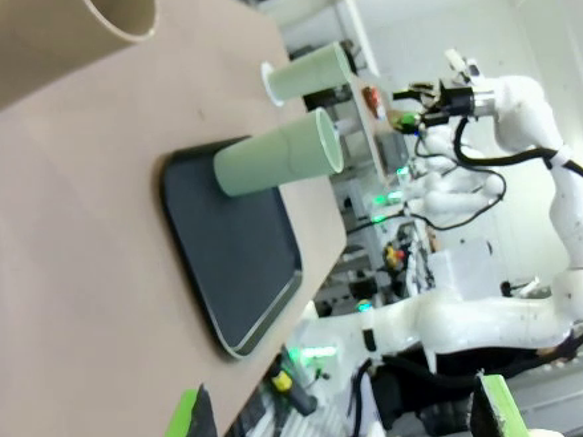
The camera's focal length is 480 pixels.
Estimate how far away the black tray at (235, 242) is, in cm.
65.1
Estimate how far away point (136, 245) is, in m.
0.451
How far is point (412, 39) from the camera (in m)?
4.558
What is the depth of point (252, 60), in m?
0.903
